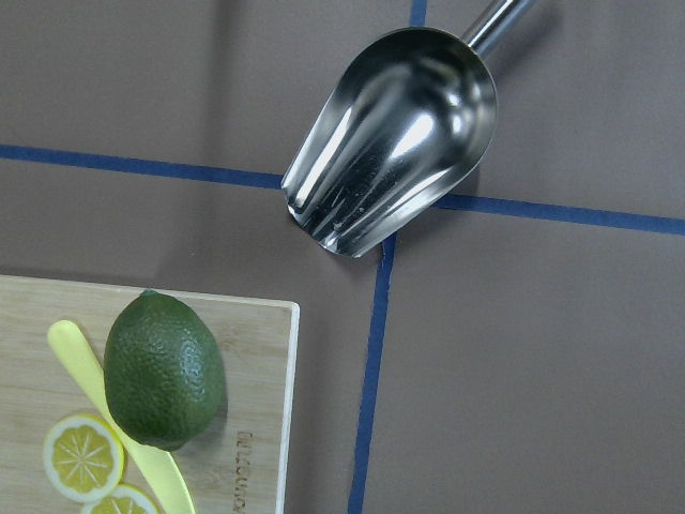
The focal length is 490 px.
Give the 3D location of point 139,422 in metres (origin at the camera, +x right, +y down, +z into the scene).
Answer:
(-0.112, 0.092, 0.271)

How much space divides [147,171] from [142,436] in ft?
0.578

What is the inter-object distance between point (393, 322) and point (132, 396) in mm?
165

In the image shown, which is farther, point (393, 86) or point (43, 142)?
point (43, 142)

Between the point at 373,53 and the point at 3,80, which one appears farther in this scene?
the point at 3,80

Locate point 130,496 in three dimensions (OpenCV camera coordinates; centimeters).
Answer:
(-14.2, 16.0, 32.8)

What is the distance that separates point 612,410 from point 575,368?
0.119 ft

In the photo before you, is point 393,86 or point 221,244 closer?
point 393,86

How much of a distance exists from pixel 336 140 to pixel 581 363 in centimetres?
21.6

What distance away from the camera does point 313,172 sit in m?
0.319

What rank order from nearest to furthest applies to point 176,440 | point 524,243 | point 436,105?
point 176,440
point 436,105
point 524,243

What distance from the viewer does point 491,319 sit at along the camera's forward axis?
1.082 ft

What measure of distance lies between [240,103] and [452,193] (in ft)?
0.518

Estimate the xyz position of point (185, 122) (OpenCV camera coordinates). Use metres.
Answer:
(-0.110, -0.093, 0.345)

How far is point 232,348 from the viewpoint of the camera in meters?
0.326

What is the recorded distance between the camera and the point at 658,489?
32.2 centimetres

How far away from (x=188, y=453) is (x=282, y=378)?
8.0cm

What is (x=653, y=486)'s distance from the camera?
1.058ft

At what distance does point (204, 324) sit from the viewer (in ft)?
1.073

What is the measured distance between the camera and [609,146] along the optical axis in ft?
1.061

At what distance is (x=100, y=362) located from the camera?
0.331 m

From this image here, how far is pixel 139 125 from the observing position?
1.140ft

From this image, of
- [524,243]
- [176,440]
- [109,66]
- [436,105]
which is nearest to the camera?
[176,440]
